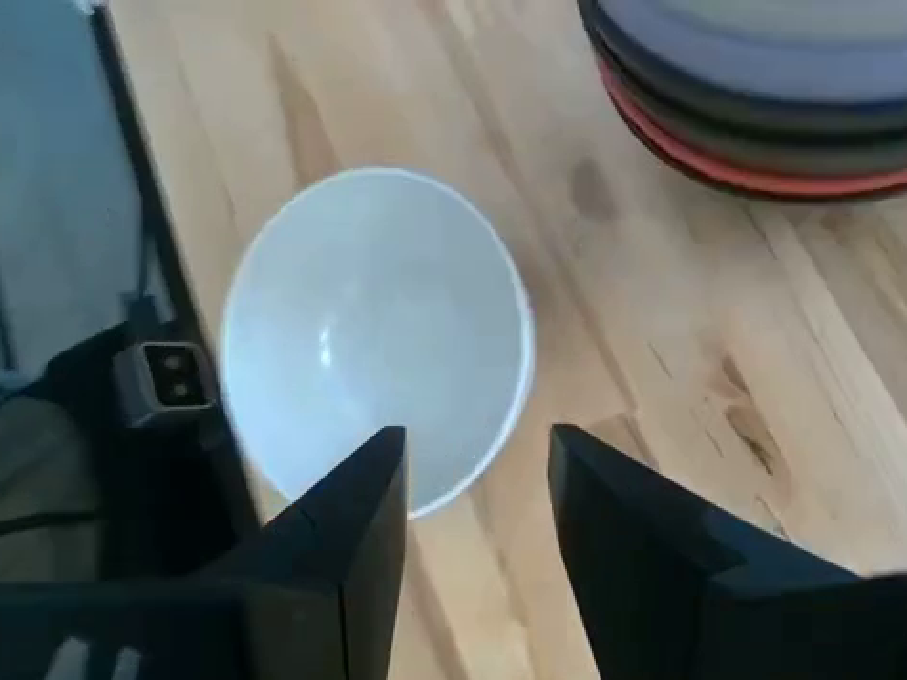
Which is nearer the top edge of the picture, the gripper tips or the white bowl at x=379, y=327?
the white bowl at x=379, y=327

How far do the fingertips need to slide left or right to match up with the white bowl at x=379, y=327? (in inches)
left by 1.3

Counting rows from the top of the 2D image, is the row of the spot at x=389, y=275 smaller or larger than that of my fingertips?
smaller

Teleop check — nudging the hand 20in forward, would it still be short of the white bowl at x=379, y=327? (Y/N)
N

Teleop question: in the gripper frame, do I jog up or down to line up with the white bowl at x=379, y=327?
down

